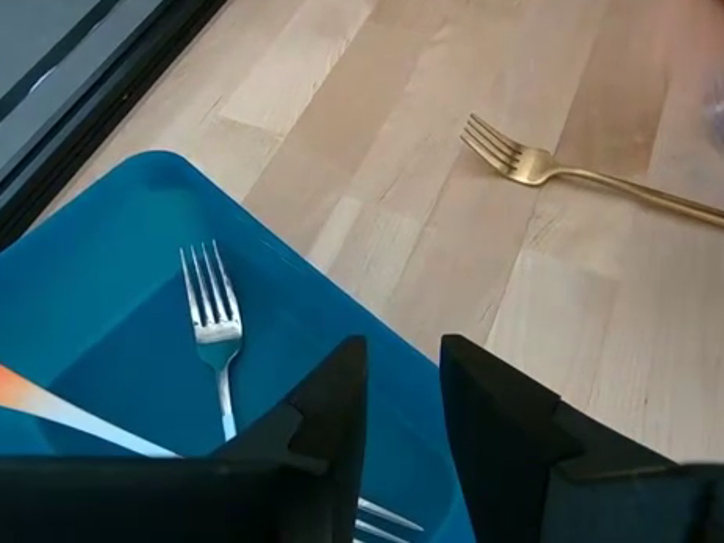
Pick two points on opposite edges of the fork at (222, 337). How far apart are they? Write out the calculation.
Actual size ≈ 2.0 cm
Edges: (198, 342), (241, 334)
Apparent size = √((241 - 198)² + (342 - 334)²) = 44 px
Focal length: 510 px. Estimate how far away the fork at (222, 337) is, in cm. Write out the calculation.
Distance = focal length × actual size / apparent size = 510 × 2.0 / 44 = 23.2 cm
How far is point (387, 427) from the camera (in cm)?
20.9
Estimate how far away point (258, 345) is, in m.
0.230
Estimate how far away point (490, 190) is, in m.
0.264
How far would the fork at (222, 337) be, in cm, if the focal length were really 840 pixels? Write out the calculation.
Distance = focal length × actual size / apparent size = 840 × 2.0 / 44 = 38.2 cm
